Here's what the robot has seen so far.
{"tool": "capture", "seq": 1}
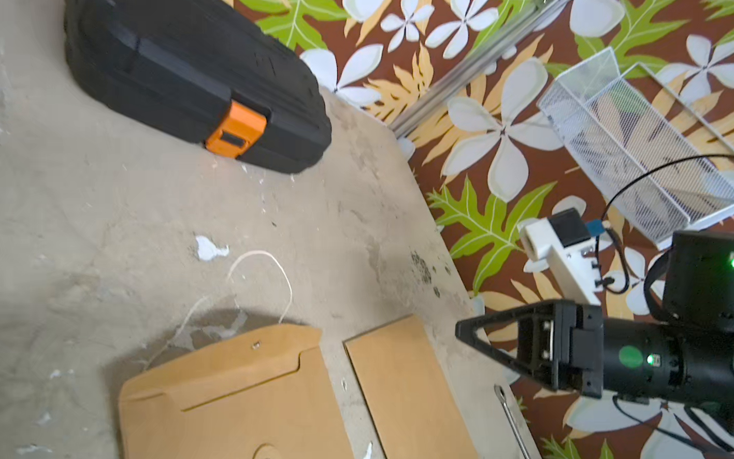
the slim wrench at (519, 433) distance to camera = 560 mm
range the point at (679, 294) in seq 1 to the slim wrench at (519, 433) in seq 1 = 358 mm
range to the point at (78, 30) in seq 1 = 217 mm
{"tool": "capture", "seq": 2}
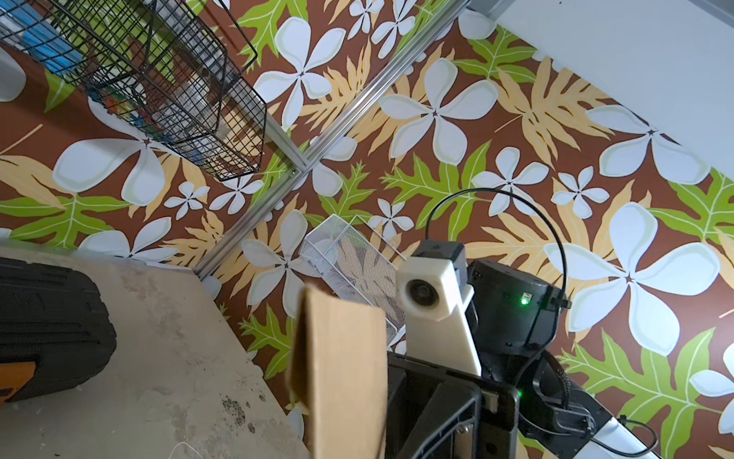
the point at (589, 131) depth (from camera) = 776 mm
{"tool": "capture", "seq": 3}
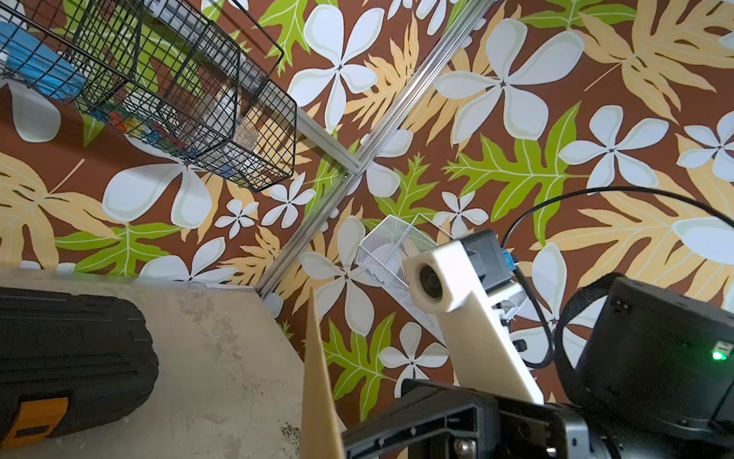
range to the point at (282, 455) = 489 mm
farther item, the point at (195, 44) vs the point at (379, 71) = the point at (379, 71)
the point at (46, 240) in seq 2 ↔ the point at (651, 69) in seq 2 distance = 1162 mm
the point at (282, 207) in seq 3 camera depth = 746 mm
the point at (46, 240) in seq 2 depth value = 497 mm
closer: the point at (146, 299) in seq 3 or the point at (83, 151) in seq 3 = the point at (83, 151) in seq 3
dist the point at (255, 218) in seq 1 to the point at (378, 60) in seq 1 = 470 mm
